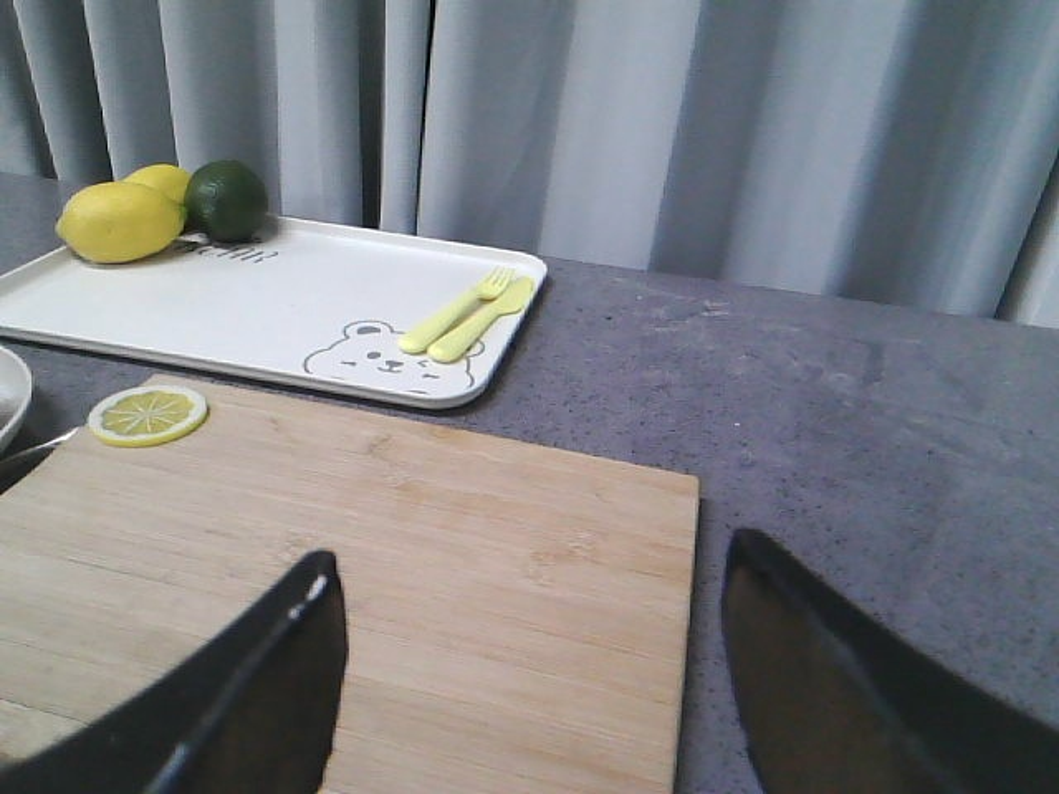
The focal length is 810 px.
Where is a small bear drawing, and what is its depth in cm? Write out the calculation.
Location: (366, 356)
Endpoints: (330, 345), (471, 373)
Size in the image = √((471 - 330)² + (373 - 345)²) = 144 px
Actual size ≈ 10.3 cm
Distance = focal length · actual size / size in the image = 810 · 10.3 / 144 = 57.9 cm
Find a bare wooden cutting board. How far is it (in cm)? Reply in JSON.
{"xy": [517, 574], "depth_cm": 36.1}
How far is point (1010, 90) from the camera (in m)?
0.651
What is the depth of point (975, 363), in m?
0.621
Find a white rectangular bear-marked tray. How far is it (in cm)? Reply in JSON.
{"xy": [306, 305], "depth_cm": 62.1}
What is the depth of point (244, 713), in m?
0.076
